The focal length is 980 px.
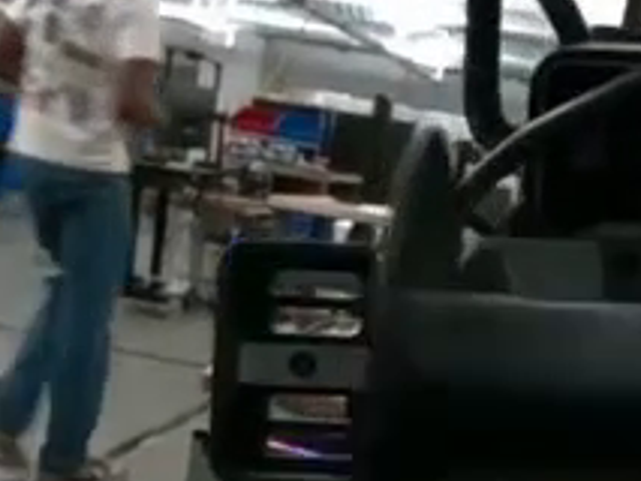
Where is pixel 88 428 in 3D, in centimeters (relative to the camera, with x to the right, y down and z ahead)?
(-77.7, 66.0, 358.4)

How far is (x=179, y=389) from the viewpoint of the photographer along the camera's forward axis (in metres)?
4.935

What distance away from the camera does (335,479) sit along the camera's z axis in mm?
217

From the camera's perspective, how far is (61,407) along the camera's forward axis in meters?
3.542

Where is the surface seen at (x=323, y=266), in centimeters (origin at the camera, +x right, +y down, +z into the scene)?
(0.1, 0.6, 21.3)

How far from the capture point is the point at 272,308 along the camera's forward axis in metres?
0.217

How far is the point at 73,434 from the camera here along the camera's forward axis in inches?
140.32

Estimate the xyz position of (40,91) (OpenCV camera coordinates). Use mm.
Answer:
(-814, -436, 3294)

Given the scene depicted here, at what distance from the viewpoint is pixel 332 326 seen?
218 millimetres

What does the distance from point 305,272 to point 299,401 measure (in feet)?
0.093

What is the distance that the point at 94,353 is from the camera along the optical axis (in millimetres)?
3508

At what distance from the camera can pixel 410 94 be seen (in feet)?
19.386

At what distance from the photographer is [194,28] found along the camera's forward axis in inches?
241.62
